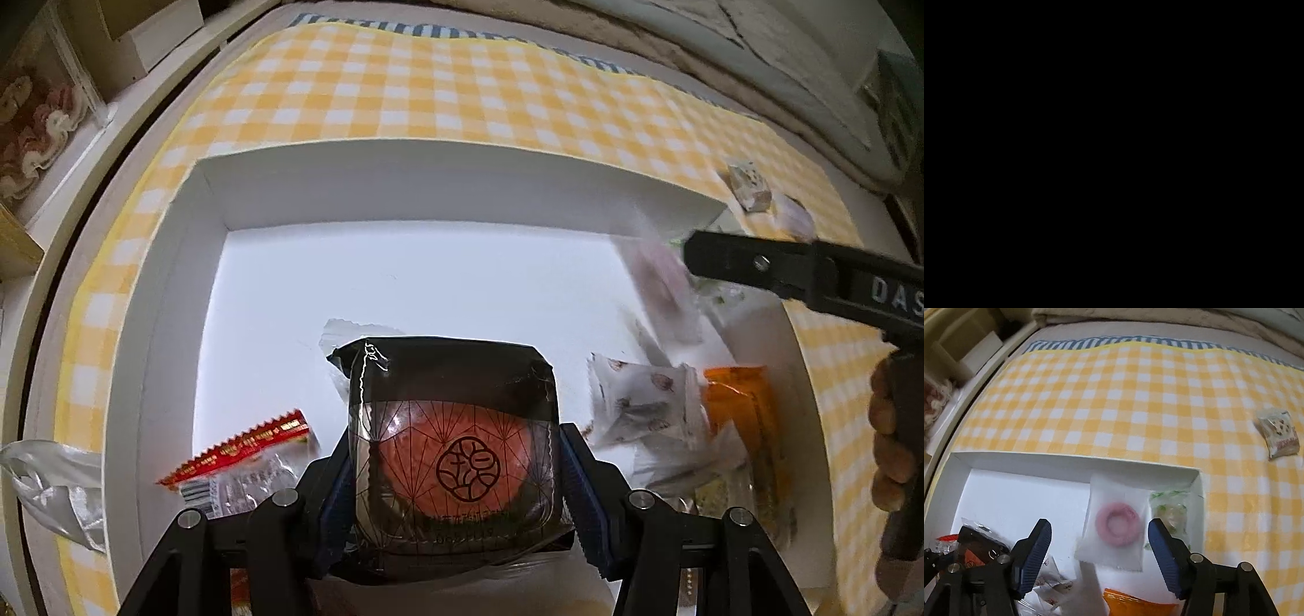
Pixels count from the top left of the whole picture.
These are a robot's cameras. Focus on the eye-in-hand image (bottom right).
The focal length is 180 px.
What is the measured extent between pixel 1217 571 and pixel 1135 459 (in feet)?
0.489

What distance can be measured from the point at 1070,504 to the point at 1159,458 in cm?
10.6

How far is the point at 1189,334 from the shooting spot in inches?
13.14

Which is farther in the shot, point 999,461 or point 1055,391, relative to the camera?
point 1055,391

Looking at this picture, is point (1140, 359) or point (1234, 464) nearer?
point (1234, 464)

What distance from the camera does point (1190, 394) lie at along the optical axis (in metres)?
0.229

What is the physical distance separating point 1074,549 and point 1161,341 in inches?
14.76

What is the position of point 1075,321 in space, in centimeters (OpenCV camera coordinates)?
(-10.8, -45.1, 45.1)

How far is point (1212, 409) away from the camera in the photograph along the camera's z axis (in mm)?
210

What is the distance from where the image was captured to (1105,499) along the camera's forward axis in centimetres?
17.6

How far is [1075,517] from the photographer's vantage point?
0.566 feet

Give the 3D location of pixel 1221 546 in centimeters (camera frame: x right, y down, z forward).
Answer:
(10.2, 7.7, 13.8)

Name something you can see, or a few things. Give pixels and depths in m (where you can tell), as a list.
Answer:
- box (1072,462): 0.162 m
- yellow check cloth (1132,397): 0.241 m
- pink ring (1115,524)
- green-printed packet (1169,513): 0.144 m

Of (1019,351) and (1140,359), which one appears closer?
(1140,359)

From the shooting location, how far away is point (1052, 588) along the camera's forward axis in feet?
0.387

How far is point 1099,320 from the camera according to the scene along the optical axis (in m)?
0.435

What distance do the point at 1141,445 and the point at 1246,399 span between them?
17.2 cm

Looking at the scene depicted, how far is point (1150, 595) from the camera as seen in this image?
0.420ft
